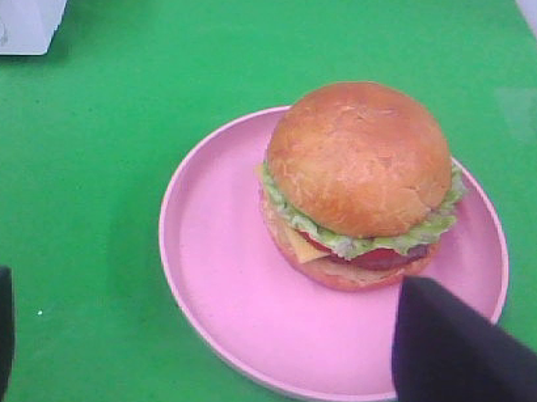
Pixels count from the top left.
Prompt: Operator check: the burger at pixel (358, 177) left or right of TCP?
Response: Right

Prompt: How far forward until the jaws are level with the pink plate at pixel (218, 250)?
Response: 9.8 inches

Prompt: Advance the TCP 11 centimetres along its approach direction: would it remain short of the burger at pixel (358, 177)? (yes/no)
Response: Yes

